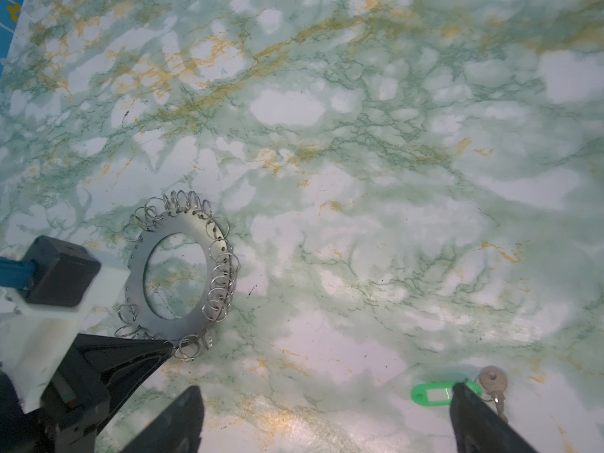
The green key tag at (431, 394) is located 14 centimetres from the end effector's fingertips.
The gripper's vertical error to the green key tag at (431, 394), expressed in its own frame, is 9 centimetres down.
